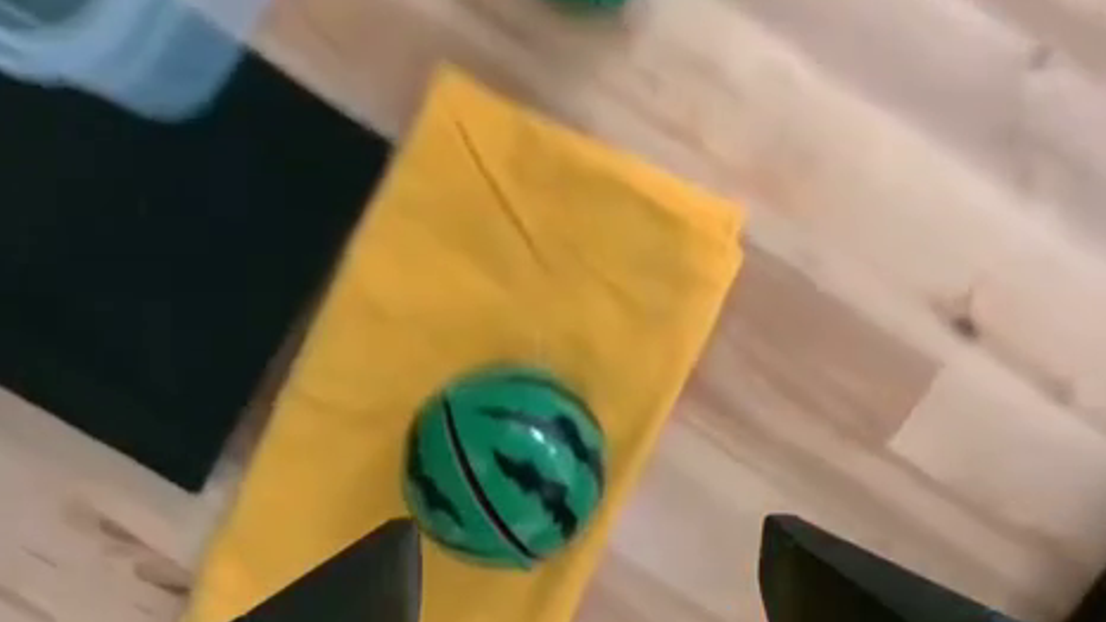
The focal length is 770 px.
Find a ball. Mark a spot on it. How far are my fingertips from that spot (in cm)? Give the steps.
Where the fingertips would meet: at (603, 547), depth ≈ 10.9 cm
Ball: at (506, 466), depth ≈ 21.2 cm
Ahead = object depth − fingertip depth = 21.2 − 10.9 = 10.3 cm
Right of the fingertips ≈ -1.6 cm
Down from the fingertips ≈ -0.5 cm
Distance = √(ahead² + right² + down²) = √(10.3² + (-1.6)² + (-0.5)²) = 10.4 cm
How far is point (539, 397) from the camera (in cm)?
21.8
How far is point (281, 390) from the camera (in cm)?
26.9
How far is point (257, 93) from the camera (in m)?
0.25
